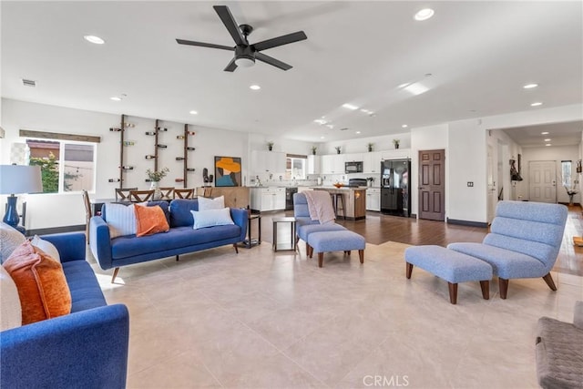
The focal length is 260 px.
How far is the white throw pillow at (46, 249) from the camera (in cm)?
198.3
